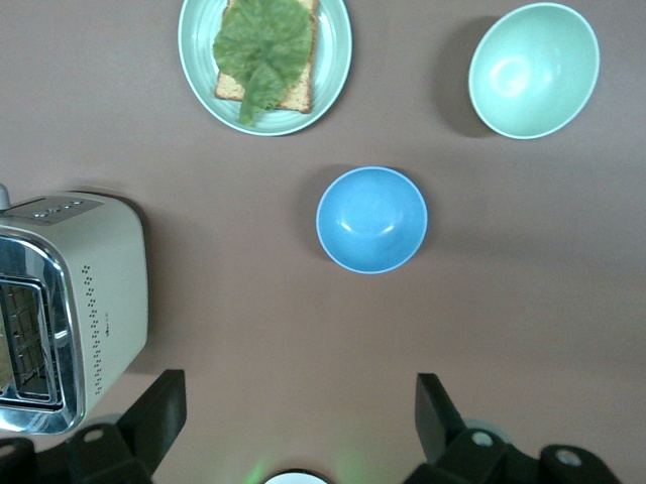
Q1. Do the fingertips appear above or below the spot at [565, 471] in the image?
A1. Above.

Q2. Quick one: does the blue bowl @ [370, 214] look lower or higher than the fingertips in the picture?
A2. Higher.

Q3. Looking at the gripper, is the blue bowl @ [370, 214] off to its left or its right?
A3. Right.

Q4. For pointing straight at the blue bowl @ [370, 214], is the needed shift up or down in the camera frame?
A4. Up.

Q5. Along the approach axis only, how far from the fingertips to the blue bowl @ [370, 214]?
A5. 36.6 cm.

